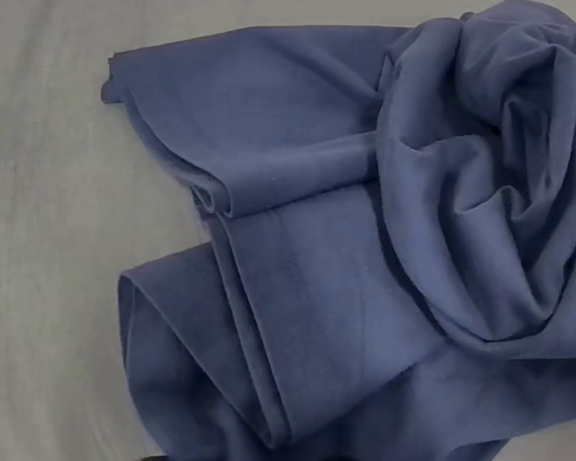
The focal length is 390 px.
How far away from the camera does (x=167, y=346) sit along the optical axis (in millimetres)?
114

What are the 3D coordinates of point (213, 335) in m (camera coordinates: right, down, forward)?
(-0.022, 0.031, 0.113)

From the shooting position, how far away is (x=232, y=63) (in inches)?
7.68

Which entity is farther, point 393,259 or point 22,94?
point 22,94

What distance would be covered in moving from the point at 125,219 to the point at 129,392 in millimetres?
66

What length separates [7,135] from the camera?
16.1 cm

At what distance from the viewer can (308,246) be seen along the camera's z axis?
13.2 centimetres

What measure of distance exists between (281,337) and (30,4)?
1.057 feet

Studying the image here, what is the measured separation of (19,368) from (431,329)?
0.480 ft

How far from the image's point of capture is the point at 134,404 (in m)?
0.10

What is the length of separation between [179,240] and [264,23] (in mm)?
163

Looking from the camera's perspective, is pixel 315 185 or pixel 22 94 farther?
pixel 22 94

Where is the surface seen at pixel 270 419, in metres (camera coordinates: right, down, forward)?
(-0.004, 0.052, 0.099)

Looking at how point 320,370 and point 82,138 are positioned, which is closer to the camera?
point 320,370

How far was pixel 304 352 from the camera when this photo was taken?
10.8 cm

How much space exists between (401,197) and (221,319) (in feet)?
0.25

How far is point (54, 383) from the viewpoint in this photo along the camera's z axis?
0.11 meters

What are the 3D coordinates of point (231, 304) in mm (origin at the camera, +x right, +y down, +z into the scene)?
(-17, 23, 117)

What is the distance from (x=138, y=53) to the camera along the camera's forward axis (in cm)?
19.2

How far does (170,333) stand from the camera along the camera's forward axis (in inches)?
4.55

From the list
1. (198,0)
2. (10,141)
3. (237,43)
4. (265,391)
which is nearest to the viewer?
(265,391)

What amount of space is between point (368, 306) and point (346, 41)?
0.16 metres

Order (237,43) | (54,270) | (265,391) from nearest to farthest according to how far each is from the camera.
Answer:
(265,391), (54,270), (237,43)
